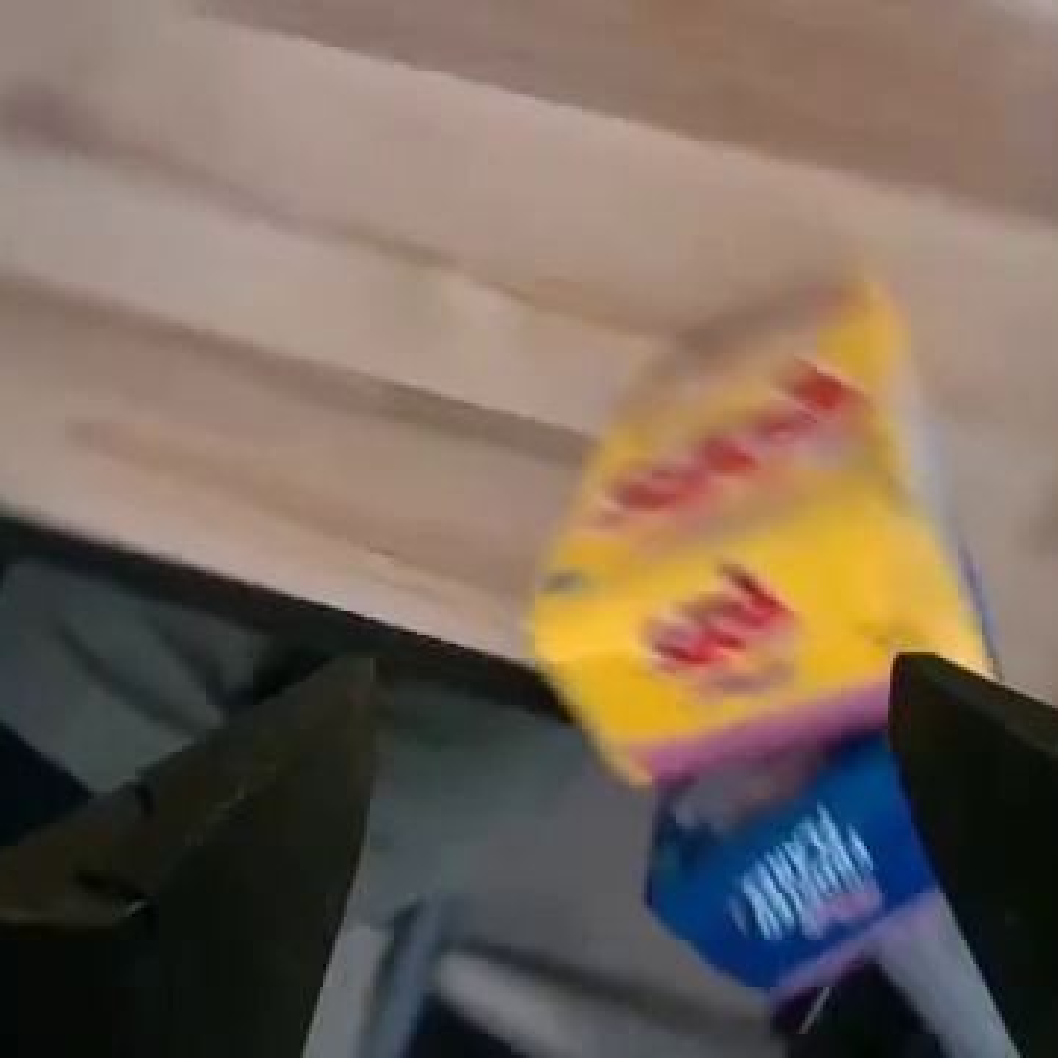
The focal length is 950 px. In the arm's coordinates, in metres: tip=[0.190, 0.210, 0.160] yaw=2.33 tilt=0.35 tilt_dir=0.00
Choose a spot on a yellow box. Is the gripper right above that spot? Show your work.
Yellow box: pixel (753, 530)
Spot straight below the gripper: (758, 240)
Gap right in the picture ≈ 0.009 m
Gap up in the picture ≈ -0.009 m
Picture right, in the arm's axes = (cos(yaw), sin(yaw)) = (cos(2.33), sin(2.33)) = (-0.688, 0.725)
Picture up, in the arm's axes = (-sin(yaw), cos(yaw)) = (-0.725, -0.688)
Move = gap right · picture right + gap up · picture up = 0.009 · (-0.688, 0.725) + (-0.009) · (-0.725, -0.688) = (0.000, 0.013) m
Target = tip + move = (0.190, 0.210) + (0.000, 0.013) = (0.190, 0.223) m
Length of the move = √(0.000² + 0.013²) = 0.013 m
Lined up (within 0.02 m)? 0.013 < 0.02, so yes
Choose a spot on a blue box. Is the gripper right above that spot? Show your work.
Blue box: pixel (815, 880)
Spot straight below the gripper: (758, 240)
Gap right in the picture ≈ 0.030 m
Gap up in the picture ≈ -0.078 m
Picture right, in the arm's axes = (cos(yaw), sin(yaw)) = (cos(2.33), sin(2.33)) = (-0.688, 0.725)
Picture up, in the arm's axes = (-sin(yaw), cos(yaw)) = (-0.725, -0.688)
Move = gap right · picture right + gap up · picture up = 0.030 · (-0.688, 0.725) + (-0.078) · (-0.725, -0.688) = (0.036, 0.075) m
Target = tip + move = (0.190, 0.210) + (0.036, 0.075) = (0.226, 0.285) m
Length of the move = √(0.036² + 0.075²) = 0.083 m
Lined up (within 0.02 m)? 0.083 ≥ 0.02, so no
